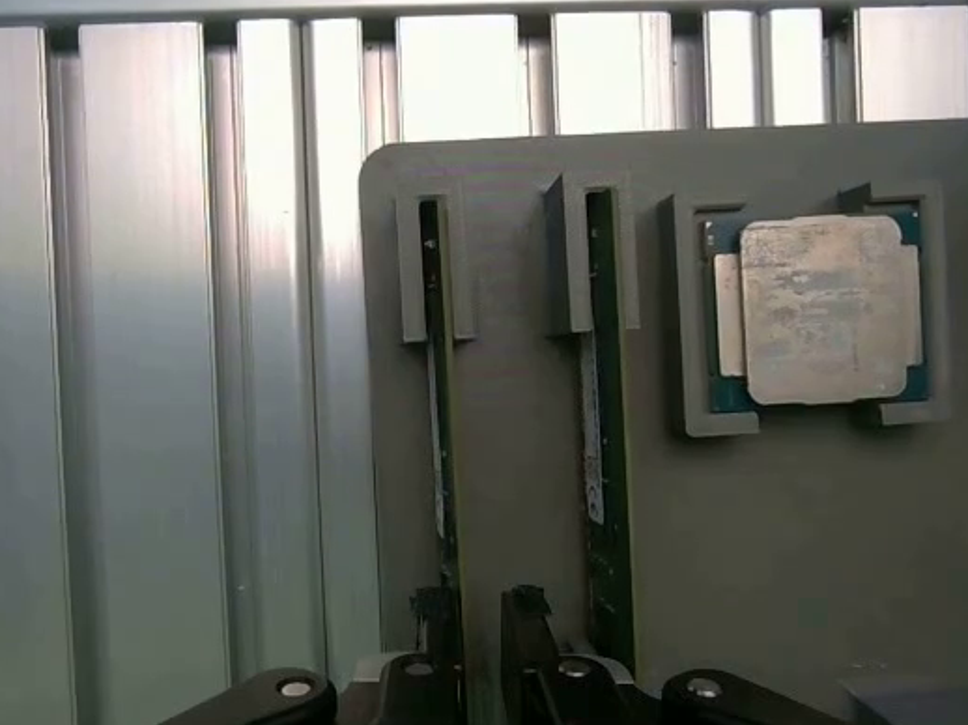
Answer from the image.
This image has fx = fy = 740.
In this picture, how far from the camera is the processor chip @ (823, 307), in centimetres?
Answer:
16.9 cm
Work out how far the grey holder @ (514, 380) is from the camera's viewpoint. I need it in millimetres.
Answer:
181 mm
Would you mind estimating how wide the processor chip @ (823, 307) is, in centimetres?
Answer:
4.8 cm
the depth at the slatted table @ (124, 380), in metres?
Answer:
0.189 m
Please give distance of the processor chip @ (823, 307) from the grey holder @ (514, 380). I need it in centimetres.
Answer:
7.3 cm
